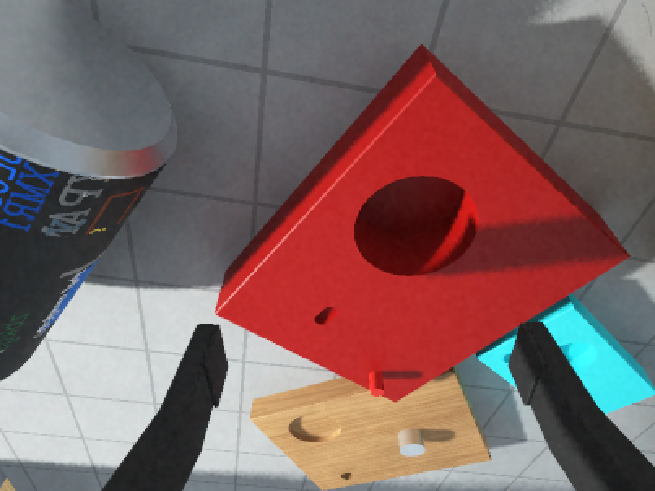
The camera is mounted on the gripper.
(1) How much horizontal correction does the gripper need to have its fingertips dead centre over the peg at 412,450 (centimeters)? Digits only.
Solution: 14.1
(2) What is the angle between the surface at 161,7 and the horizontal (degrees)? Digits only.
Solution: 0
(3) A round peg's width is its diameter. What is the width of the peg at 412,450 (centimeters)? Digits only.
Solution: 1.4
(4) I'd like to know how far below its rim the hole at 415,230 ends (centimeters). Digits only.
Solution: 2.5
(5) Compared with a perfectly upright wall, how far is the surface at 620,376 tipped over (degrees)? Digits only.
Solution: 90
